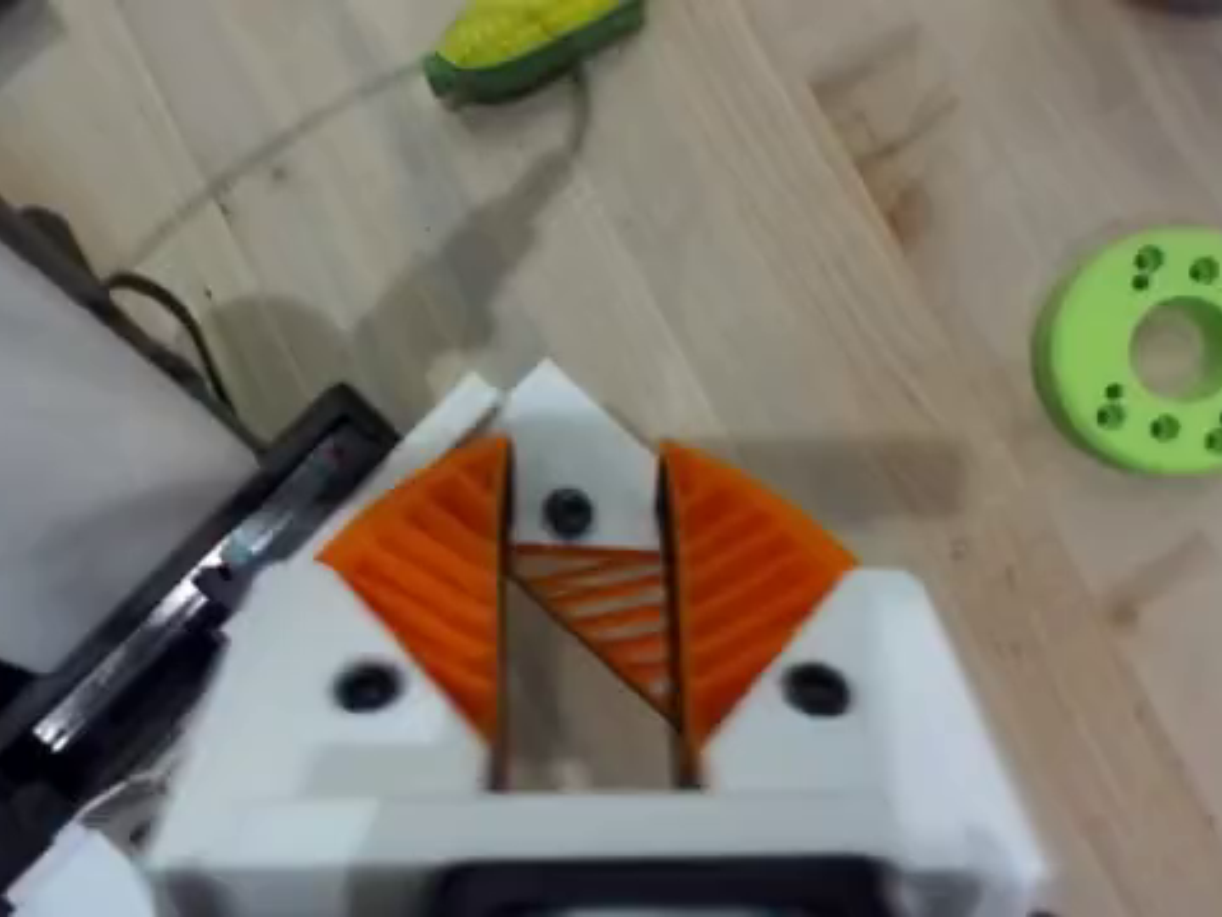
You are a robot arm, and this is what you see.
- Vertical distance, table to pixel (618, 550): 162 millimetres
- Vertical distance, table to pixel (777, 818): 287 millimetres
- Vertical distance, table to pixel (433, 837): 290 millimetres
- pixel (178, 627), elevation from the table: 191 millimetres
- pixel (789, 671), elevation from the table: 267 millimetres
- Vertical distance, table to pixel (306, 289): 0 millimetres
